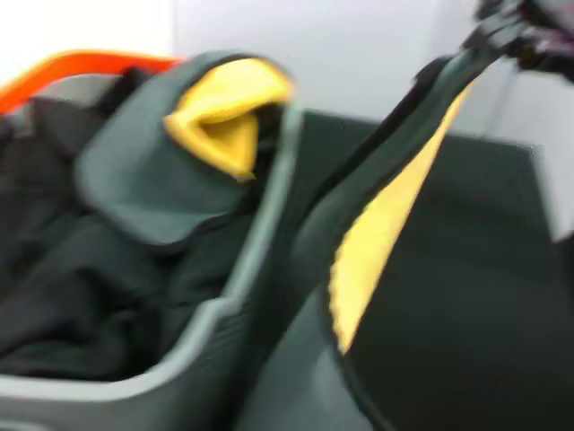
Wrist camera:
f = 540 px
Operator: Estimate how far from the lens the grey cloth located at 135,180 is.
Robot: 428 mm
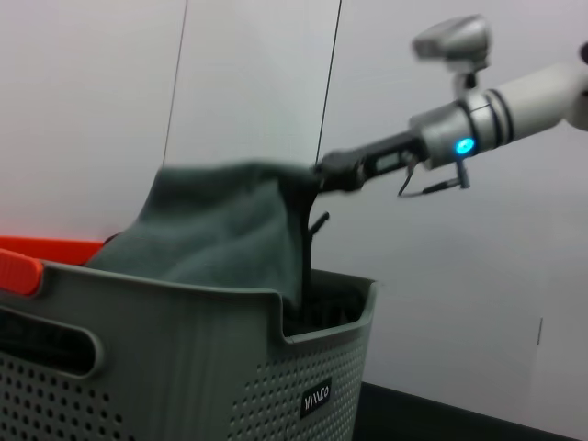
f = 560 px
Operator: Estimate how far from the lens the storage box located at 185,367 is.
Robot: 333 mm
